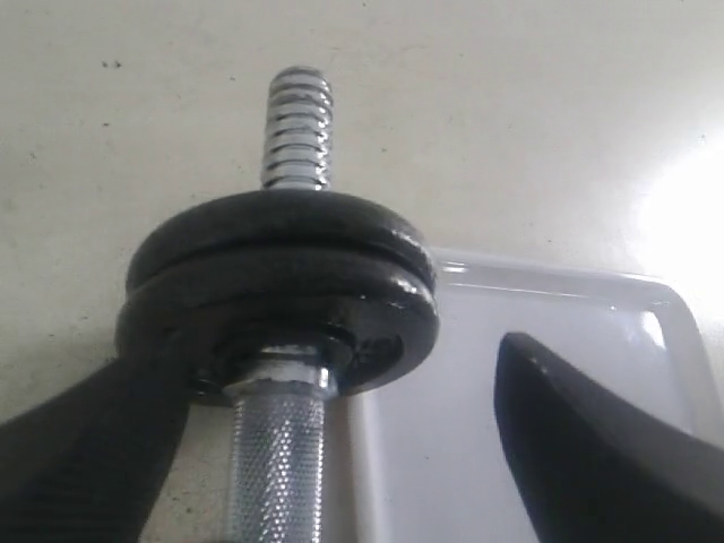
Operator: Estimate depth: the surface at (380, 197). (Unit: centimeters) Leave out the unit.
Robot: 27.1
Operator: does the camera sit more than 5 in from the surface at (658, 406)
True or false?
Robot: True.
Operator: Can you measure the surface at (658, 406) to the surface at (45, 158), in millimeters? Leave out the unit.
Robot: 310
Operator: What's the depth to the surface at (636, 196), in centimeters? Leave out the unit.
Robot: 36.6
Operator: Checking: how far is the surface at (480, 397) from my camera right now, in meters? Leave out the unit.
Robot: 0.247
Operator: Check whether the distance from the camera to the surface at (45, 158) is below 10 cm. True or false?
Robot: False.
